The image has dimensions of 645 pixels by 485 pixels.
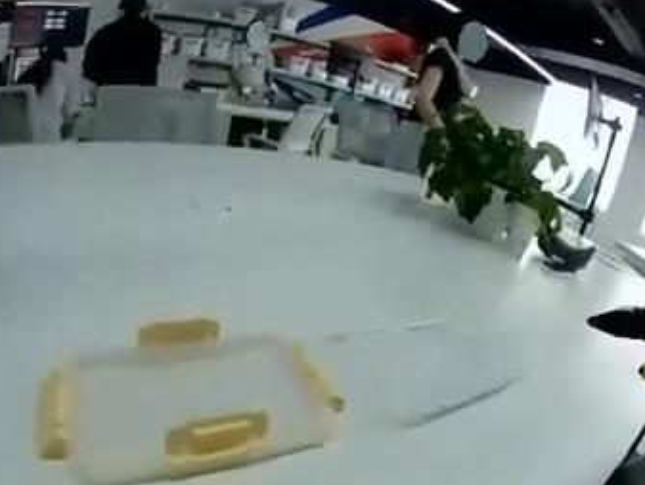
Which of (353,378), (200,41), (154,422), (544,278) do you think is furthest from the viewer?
(200,41)

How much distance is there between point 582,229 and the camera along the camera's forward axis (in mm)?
2061

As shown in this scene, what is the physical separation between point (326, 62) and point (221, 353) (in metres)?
4.89

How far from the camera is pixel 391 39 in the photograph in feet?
16.17

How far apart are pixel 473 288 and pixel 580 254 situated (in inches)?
22.10

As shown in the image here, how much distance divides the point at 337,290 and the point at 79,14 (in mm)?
3599

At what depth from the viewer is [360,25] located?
4.82 m

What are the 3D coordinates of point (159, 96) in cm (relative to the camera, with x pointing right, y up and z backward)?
(-60.4, 57.8, -139.5)

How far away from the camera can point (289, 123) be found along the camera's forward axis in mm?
3269

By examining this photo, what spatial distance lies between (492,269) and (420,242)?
141 millimetres

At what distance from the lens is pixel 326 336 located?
1.159ft

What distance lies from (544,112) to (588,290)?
198.57 inches

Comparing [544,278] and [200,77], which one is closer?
[544,278]

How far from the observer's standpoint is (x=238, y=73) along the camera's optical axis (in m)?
4.43

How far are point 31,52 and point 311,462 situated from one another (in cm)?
370.8

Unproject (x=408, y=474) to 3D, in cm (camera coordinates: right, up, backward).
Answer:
(5.7, -14.6, -22.5)

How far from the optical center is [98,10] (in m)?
3.02

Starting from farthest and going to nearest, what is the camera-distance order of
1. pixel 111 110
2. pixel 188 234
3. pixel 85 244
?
pixel 111 110, pixel 188 234, pixel 85 244

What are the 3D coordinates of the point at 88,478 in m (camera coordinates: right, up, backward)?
(-0.127, -0.120, -0.164)

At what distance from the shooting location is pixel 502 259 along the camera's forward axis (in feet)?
2.48

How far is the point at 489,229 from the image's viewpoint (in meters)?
0.88

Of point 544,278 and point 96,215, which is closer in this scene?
point 96,215

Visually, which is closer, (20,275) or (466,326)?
(20,275)
